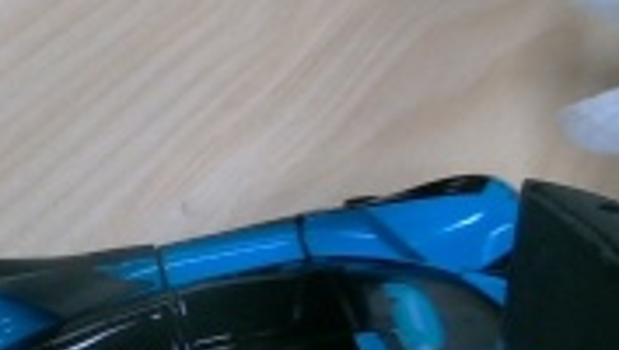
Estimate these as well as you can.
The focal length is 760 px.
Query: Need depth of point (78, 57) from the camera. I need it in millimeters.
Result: 170
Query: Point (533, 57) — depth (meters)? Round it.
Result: 0.20
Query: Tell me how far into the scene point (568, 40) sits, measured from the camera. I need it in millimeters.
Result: 206
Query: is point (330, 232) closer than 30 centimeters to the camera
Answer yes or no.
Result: yes
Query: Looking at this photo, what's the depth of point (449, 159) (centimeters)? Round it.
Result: 18
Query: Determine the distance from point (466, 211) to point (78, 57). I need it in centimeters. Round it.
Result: 9
